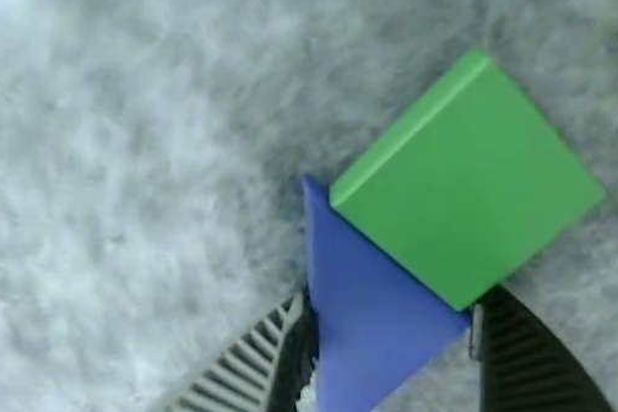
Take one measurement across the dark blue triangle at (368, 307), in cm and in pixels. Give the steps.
Physical size ≈ 2.6 cm
Endpoints: (314, 311), (444, 302)
Size in pixels = √((444 - 314)² + (311 - 302)²) = 130 px
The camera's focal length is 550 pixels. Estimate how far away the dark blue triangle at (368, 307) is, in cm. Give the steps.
Distance from the camera = focal length × physical size / size in pixels = 550 × 2.6 / 130 = 11.0 cm
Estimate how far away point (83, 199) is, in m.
0.103
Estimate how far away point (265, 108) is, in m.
0.095
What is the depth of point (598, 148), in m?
0.099
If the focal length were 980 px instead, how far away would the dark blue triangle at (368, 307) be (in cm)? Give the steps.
Distance from the camera = focal length × physical size / size in pixels = 980 × 2.6 / 130 = 19.6 cm
